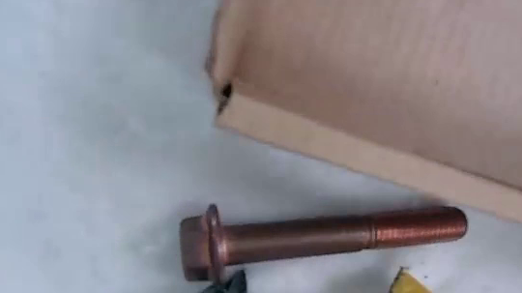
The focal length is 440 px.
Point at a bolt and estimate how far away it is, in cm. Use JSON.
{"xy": [318, 238], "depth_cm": 11.8}
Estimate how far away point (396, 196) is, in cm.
13.1
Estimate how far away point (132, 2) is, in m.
0.111
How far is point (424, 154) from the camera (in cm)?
12.8
